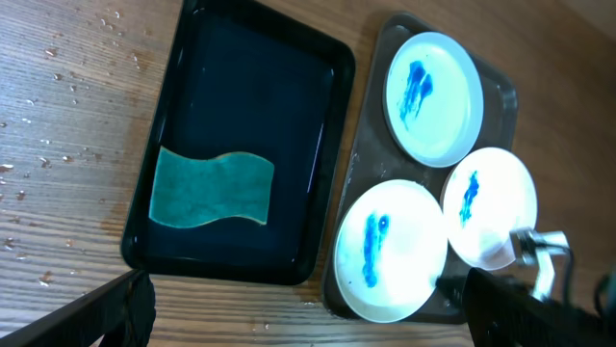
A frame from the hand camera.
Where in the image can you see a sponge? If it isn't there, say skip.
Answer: (x=213, y=188)
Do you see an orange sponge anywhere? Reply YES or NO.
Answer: NO
